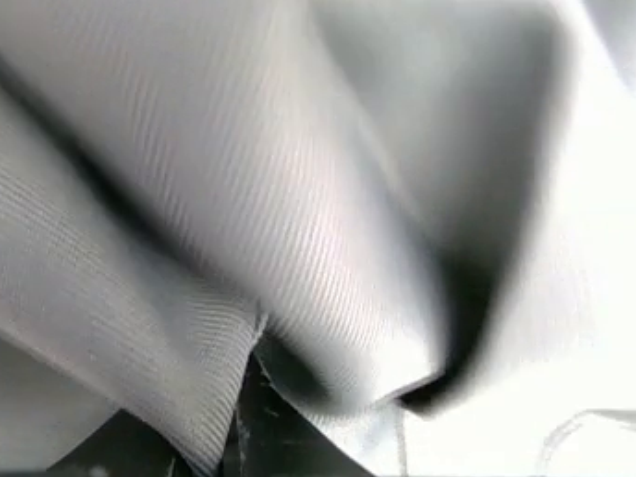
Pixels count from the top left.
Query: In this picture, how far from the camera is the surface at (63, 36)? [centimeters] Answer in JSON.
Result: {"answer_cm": 10}
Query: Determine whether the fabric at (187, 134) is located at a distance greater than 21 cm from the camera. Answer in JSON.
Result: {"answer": false}
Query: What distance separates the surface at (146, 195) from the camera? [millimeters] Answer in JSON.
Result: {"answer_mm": 108}
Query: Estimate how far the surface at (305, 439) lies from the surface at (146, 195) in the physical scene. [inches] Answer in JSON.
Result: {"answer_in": 2}
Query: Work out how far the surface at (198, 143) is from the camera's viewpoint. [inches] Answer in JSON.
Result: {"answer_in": 4}
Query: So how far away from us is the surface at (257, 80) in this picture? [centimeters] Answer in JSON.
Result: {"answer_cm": 11}
